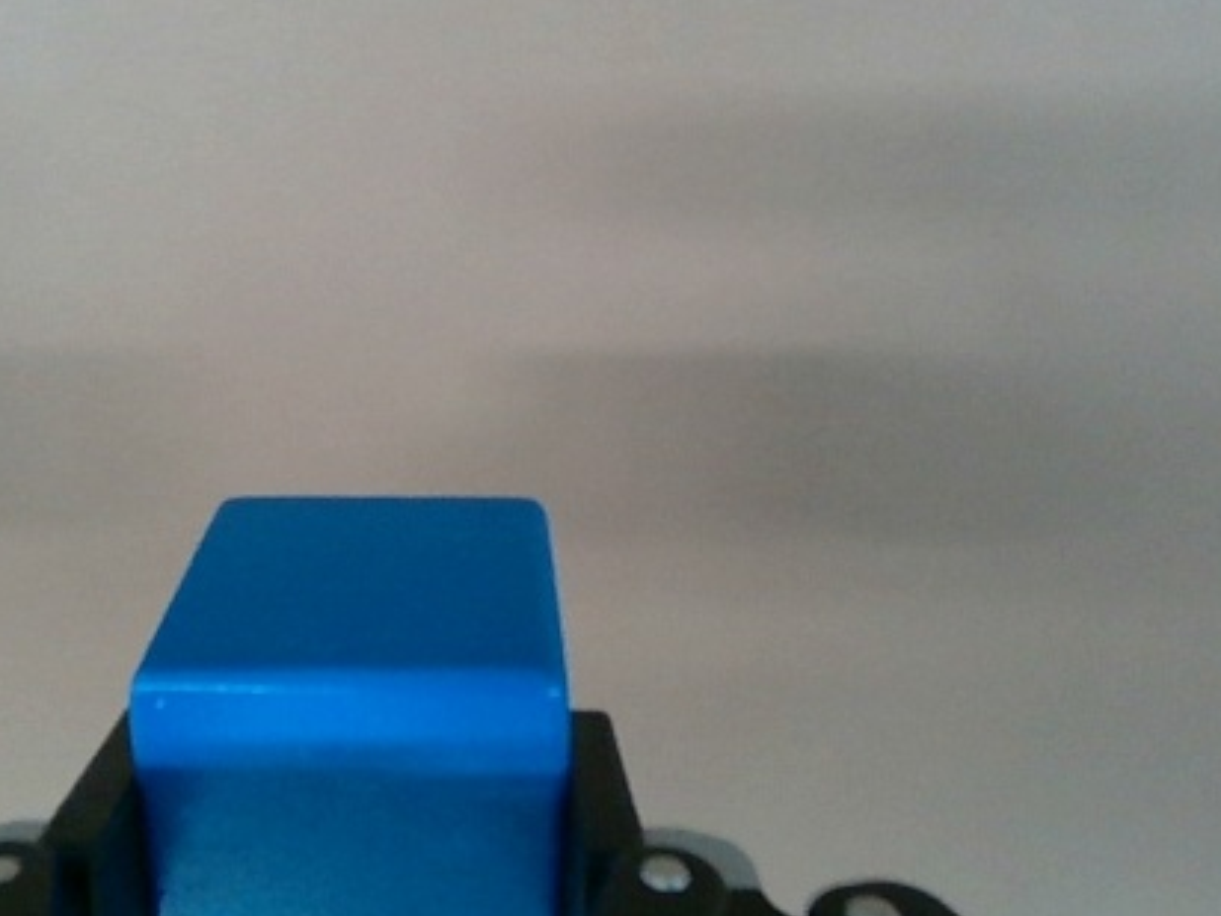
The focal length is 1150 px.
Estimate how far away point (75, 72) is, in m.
0.327
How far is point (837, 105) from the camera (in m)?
0.321
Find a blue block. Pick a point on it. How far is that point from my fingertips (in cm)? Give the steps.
Where the fingertips would meet: pixel (373, 775), depth ≈ 16.4 cm
Blue block: pixel (354, 754), depth ≈ 13.2 cm
Ahead = object depth − fingertip depth = 13.2 − 16.4 = -3.2 cm
Right of the fingertips ≈ 0.0 cm
Down from the fingertips ≈ -1.4 cm
Total distance = √(ahead² + right² + down²) = √((-3.2)² + 0.0² + (-1.4)²) = 3.5 cm
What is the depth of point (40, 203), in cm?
33.9
